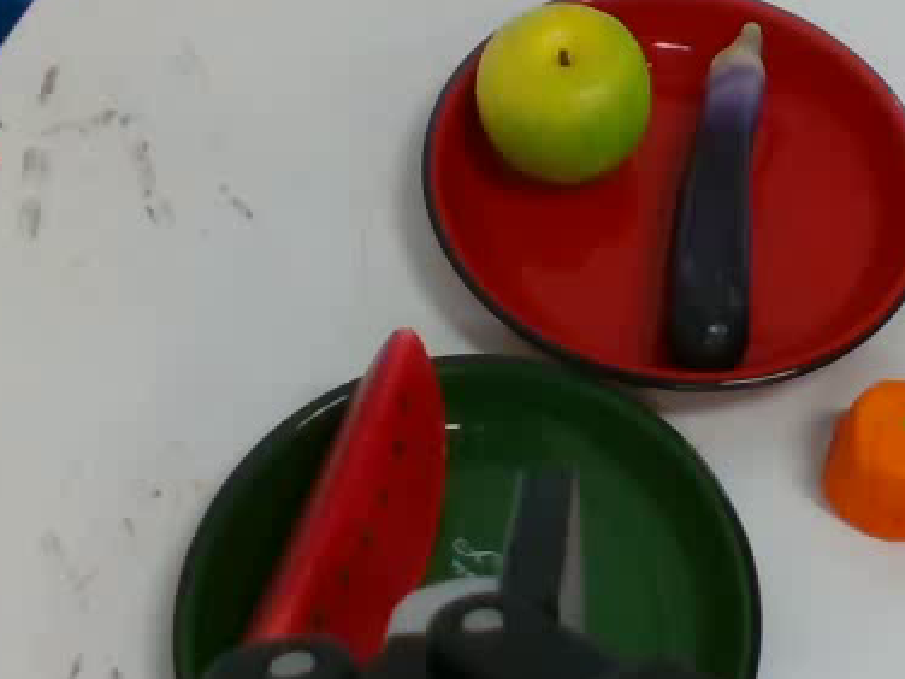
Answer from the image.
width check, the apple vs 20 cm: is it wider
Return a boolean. false
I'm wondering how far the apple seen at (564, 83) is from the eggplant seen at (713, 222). Just about 9.4 cm.
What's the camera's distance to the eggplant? About 65.4 cm from the camera.
